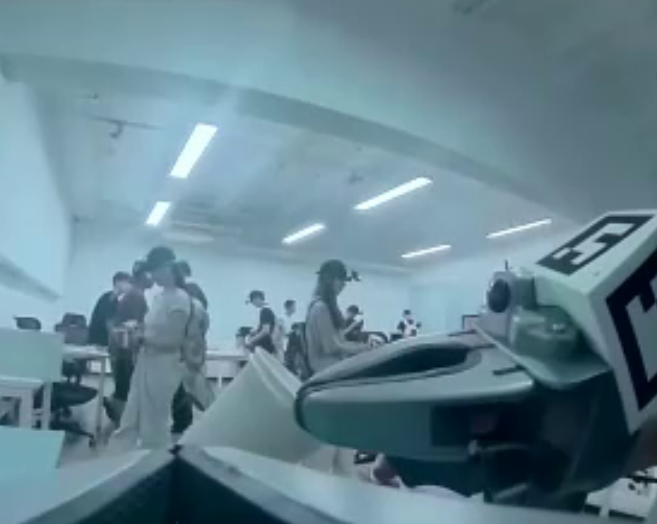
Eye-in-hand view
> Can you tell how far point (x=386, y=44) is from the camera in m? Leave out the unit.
2.10
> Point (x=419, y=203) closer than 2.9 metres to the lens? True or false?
false
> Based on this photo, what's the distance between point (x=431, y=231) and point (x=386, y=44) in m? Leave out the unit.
3.70
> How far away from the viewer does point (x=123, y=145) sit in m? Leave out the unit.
3.37
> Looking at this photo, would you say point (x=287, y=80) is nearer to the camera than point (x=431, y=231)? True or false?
true
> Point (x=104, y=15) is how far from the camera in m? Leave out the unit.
1.19
